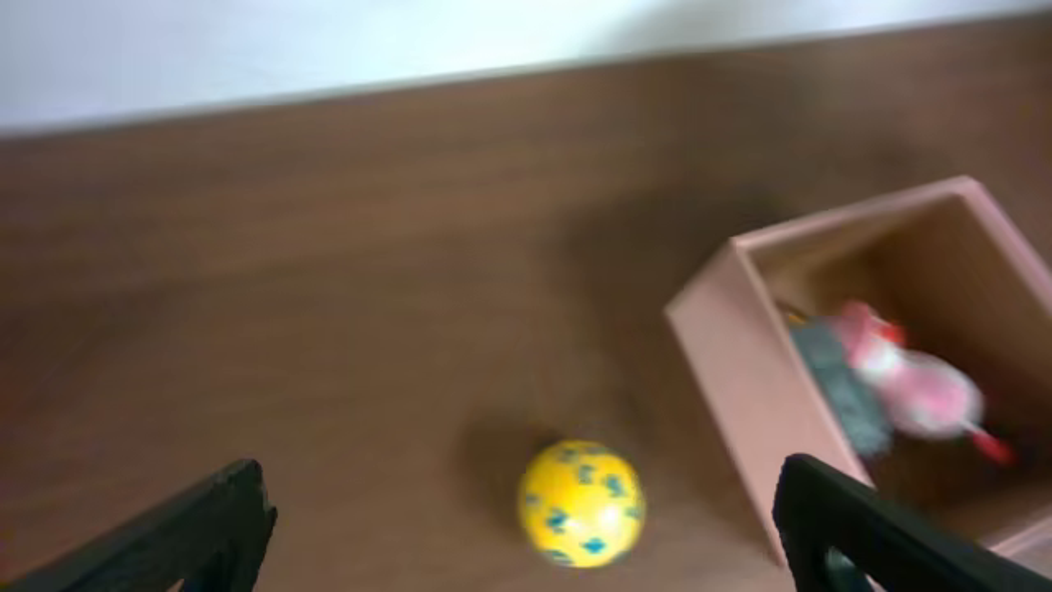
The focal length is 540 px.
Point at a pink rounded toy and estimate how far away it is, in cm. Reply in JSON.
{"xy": [929, 395], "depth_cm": 33.8}
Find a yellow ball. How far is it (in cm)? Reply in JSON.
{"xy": [579, 487], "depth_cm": 27.8}
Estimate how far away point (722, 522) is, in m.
0.338
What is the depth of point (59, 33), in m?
0.344
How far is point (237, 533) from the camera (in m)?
0.086
